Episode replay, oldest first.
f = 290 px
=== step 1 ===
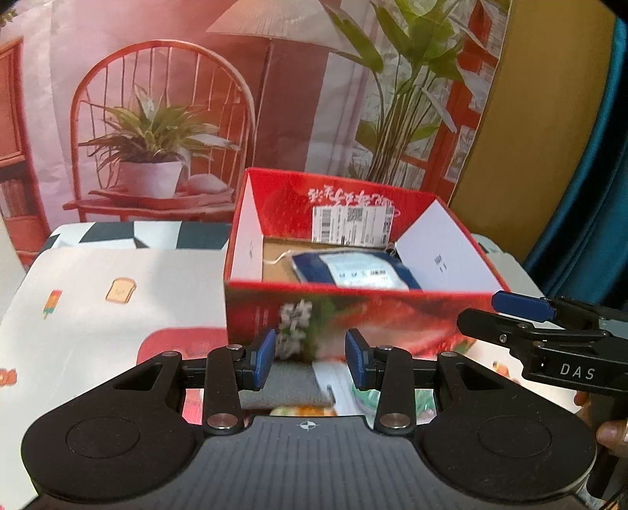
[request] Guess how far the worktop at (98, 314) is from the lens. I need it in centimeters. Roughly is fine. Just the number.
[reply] 29
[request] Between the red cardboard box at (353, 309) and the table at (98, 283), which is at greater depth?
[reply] table
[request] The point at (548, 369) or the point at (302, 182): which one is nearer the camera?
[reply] point at (548, 369)
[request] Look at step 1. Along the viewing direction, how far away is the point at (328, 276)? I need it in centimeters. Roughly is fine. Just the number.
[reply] 38
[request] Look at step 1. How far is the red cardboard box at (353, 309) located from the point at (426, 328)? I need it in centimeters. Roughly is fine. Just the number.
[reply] 9
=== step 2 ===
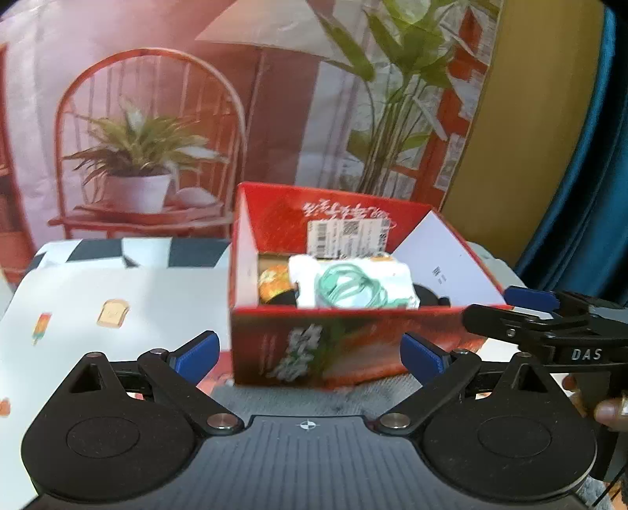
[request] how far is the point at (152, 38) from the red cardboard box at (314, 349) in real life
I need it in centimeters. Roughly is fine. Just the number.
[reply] 51
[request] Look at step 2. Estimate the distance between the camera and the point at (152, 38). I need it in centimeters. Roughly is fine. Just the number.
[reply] 32
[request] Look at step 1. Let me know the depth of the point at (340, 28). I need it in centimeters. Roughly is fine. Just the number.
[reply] 38
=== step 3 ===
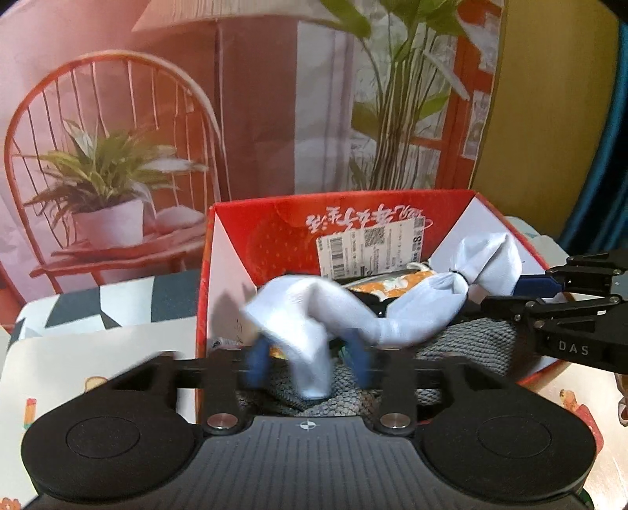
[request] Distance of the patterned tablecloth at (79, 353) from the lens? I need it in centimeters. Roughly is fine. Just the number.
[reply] 26
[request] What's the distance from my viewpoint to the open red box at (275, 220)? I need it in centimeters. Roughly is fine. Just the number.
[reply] 27
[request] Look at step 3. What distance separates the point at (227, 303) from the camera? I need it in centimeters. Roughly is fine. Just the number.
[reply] 22
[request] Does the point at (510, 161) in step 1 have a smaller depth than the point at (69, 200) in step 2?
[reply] Nope
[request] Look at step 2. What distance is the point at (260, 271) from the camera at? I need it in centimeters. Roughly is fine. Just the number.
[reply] 40
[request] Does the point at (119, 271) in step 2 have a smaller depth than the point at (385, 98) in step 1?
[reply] Yep
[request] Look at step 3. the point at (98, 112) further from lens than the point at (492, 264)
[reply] Yep
